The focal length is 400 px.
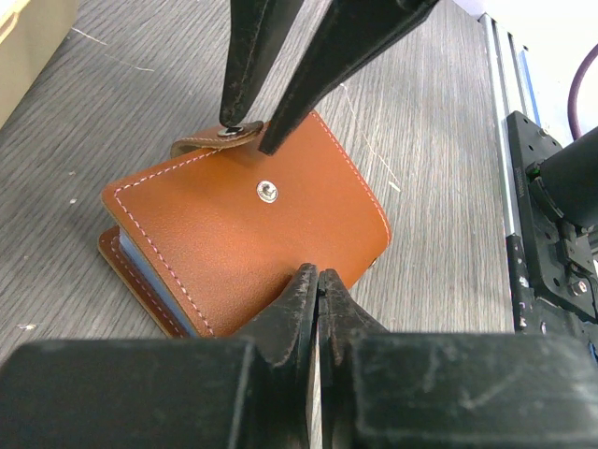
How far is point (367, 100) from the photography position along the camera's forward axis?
0.882 ft

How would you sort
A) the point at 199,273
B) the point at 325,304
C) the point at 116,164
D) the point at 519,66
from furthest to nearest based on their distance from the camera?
the point at 519,66 > the point at 116,164 > the point at 199,273 > the point at 325,304

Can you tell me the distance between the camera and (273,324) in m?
0.090

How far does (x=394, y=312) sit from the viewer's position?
190mm

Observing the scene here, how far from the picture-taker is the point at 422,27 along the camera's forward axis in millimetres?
381

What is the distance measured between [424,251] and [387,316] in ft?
0.176

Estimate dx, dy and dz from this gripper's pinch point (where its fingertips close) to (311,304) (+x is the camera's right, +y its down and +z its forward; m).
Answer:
(-0.003, 0.002, -0.045)

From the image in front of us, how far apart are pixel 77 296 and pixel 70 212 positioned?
3.0 centimetres

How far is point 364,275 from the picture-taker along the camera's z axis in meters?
0.192

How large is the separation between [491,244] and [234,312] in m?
0.197

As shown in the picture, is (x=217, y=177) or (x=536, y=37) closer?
(x=217, y=177)

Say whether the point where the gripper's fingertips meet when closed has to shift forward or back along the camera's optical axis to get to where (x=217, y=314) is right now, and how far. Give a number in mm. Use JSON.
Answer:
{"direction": "back", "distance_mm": 25}

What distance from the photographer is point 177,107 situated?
0.188 metres

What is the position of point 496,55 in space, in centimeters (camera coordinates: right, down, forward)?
(22.6, -19.2, 44.5)

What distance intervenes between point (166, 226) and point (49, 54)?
0.088 meters

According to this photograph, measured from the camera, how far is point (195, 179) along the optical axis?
0.453 ft

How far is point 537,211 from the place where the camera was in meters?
0.289

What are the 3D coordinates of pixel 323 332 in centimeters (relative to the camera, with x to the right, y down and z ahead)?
(0.5, 2.3, 8.5)

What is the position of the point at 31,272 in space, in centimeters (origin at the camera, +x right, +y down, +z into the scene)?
(-8.2, 1.5, 12.8)

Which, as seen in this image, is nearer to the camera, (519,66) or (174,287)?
(174,287)

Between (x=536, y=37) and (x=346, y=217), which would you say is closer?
(x=346, y=217)

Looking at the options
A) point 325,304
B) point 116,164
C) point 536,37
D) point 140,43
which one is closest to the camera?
point 325,304

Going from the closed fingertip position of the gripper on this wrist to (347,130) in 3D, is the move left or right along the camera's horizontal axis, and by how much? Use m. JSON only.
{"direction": "right", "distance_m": 0.022}

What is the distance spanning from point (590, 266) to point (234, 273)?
278 mm

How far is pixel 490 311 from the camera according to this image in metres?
0.225

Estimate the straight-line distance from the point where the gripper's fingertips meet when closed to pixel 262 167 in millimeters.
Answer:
46

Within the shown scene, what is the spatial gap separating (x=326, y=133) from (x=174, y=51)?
90 mm
